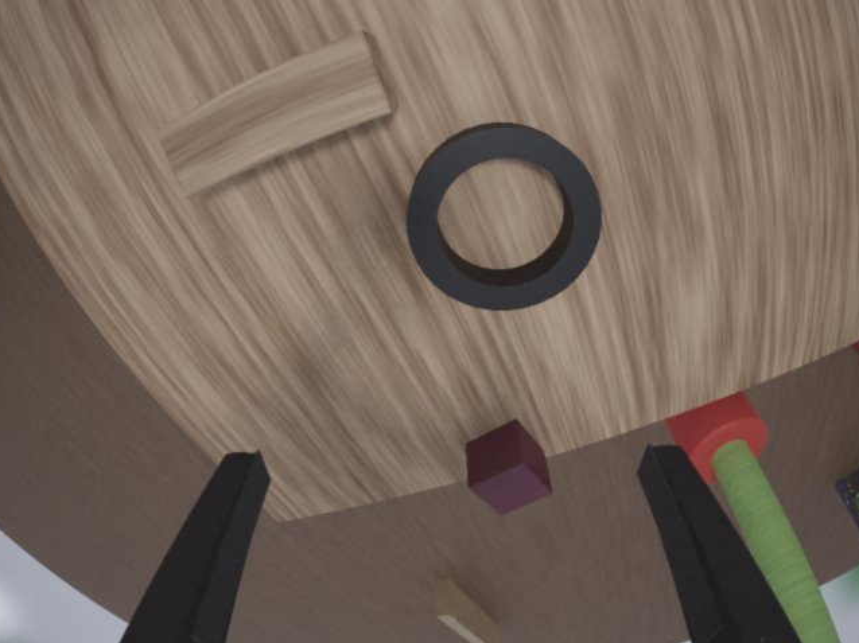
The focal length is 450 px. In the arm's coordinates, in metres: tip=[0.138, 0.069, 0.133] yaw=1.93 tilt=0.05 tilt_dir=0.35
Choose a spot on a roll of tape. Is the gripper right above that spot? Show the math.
Roll of tape: pixel (517, 279)
Where the gripper would land: (447, 184)
Error right in the picture ≈ 0.040 m
Error up in the picture ≈ -0.055 m
Picture right, in the arm's axes = (cos(yaw), sin(yaw)) = (cos(1.93), sin(1.93)) = (-0.352, 0.936)
Picture up, in the arm's axes = (-sin(yaw), cos(yaw)) = (-0.936, -0.352)
Move = error right × picture right + error up × picture up = 0.040 × (-0.352, 0.936) + (-0.055) × (-0.936, -0.352) = (0.037, 0.057) m
New position = tip + move = (0.138, 0.069) + (0.037, 0.057) = (0.175, 0.126) m
Distance to move = √(0.037² + 0.057²) = 0.068 m
Lined up (within 0.02 m)? 0.068 ≥ 0.02, so no
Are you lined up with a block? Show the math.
Block: pixel (279, 112)
Where the gripper would land: (447, 184)
Error right in the picture ≈ -0.078 m
Error up in the picture ≈ 0.053 m
Picture right, in the arm's axes = (cos(yaw), sin(yaw)) = (cos(1.93), sin(1.93)) = (-0.352, 0.936)
Picture up, in the arm's axes = (-sin(yaw), cos(yaw)) = (-0.936, -0.352)
Move = error right × picture right + error up × picture up = -0.078 × (-0.352, 0.936) + 0.053 × (-0.936, -0.352) = (-0.022, -0.092) m
New position = tip + move = (0.138, 0.069) + (-0.022, -0.092) = (0.116, -0.023) m
Distance to move = √((-0.022)² + (-0.092)²) = 0.095 m
Lined up (within 0.02 m)? 0.095 ≥ 0.02, so no
